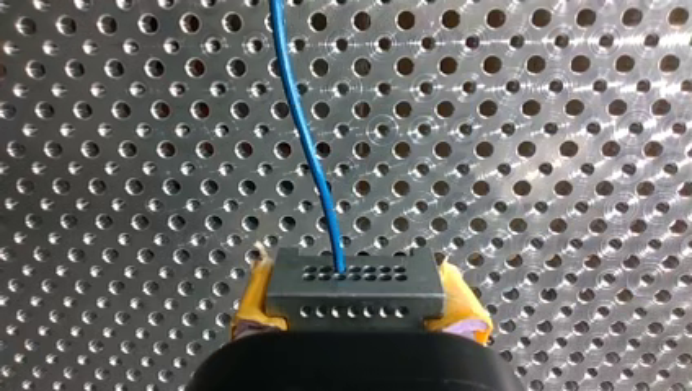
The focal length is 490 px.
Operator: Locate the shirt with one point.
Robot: I can't see the shirt here.
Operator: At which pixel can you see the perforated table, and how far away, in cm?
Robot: (529, 163), 24.4cm
